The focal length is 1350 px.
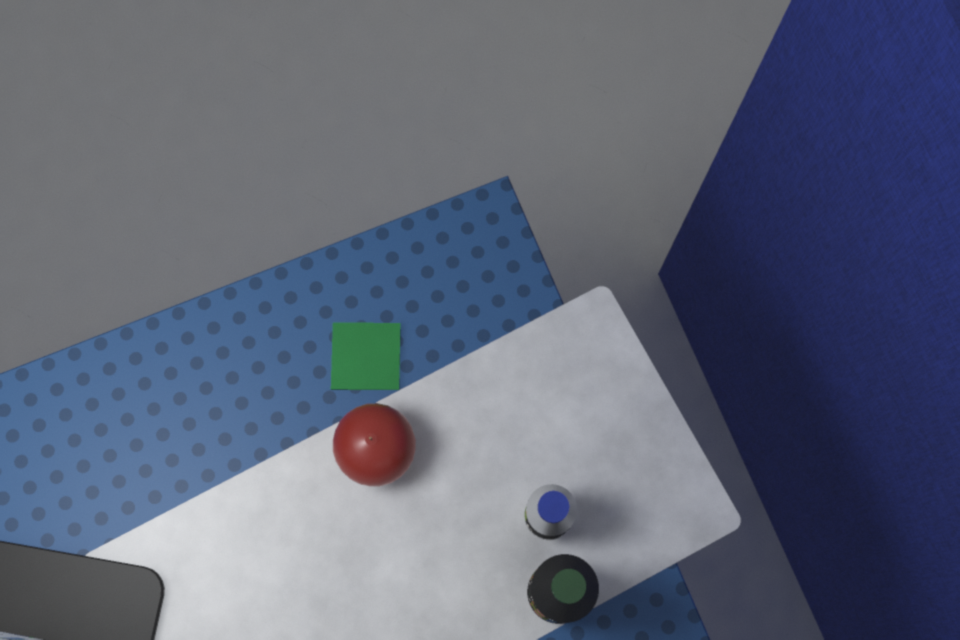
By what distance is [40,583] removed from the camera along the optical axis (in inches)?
53.80

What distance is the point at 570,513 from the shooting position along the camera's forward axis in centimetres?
130.5

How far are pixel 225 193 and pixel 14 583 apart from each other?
3.743 feet

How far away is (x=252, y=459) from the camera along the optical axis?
4.611 ft

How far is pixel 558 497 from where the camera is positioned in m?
1.288

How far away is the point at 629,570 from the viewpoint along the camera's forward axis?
4.522 ft

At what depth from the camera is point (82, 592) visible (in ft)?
4.477

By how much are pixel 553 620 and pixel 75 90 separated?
62.79 inches

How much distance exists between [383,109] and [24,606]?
1.293m

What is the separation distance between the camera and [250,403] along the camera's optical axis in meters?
1.419

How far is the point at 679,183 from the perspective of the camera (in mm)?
2400

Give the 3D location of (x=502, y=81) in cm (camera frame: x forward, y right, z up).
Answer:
(244.4, 4.1, 43.1)

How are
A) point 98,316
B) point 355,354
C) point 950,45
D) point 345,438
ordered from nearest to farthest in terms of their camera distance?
point 950,45 → point 345,438 → point 355,354 → point 98,316

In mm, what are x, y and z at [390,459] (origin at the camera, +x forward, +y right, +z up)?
(1334, -88, -138)

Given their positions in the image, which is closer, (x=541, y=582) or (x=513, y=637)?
(x=541, y=582)

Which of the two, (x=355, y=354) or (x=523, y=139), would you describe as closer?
(x=355, y=354)

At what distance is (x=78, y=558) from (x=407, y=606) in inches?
13.28
